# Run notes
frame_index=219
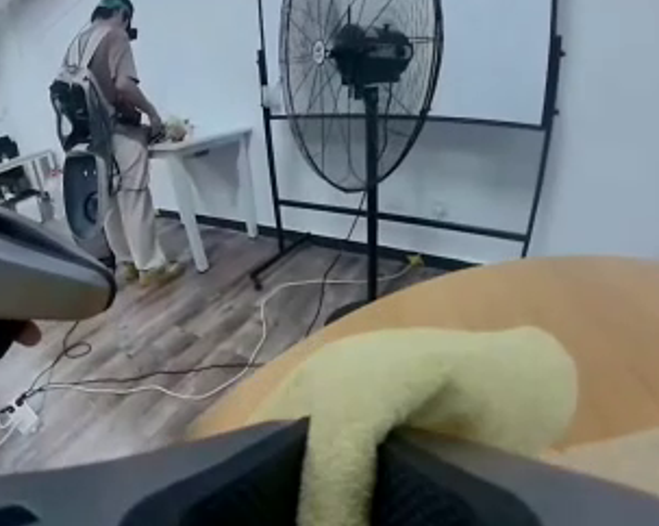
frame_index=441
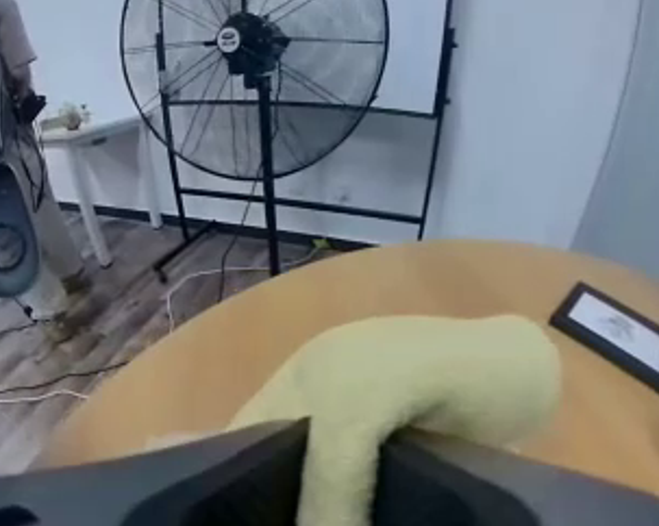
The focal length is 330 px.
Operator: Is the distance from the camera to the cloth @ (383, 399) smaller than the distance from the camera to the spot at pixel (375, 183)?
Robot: yes
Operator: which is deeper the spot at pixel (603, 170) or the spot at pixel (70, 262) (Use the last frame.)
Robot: spot at pixel (70, 262)
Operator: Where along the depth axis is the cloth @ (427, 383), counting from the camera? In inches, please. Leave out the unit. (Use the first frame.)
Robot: 3.6
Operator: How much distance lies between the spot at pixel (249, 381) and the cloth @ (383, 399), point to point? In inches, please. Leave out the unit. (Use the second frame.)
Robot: 8.0
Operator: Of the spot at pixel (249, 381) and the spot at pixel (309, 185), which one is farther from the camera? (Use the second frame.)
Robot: spot at pixel (309, 185)
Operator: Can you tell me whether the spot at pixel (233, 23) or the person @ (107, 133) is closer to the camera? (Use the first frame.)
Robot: person @ (107, 133)
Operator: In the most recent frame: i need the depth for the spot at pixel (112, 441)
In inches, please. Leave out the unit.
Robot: 8.2
